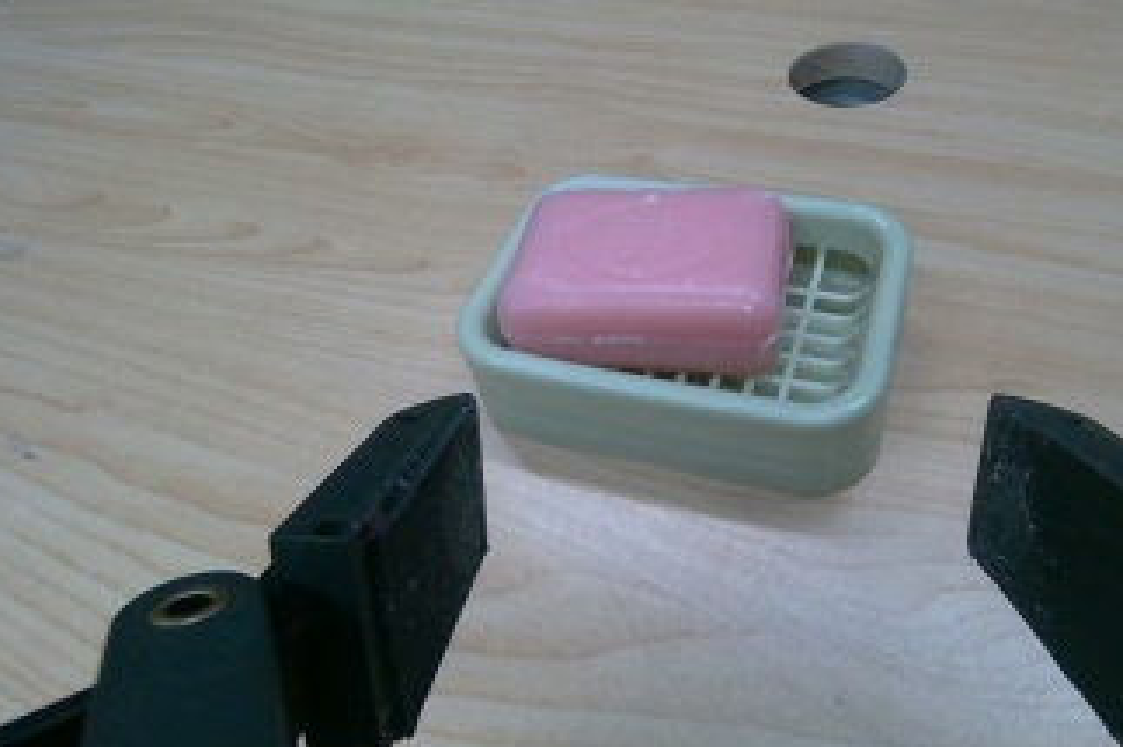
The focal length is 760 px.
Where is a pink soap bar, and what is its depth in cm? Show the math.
Location: (644, 290)
Edges: (509, 281), (784, 281)
Span in the image = 784 - 509 = 275 px
Physical span ≈ 7.5 cm
Depth = focal length * physical span / span in the image = 760 * 7.5 / 275 = 20.7 cm
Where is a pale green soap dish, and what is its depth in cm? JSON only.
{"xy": [777, 429], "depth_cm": 18.9}
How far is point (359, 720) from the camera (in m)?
0.07
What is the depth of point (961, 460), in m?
0.21
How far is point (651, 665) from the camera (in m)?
0.19
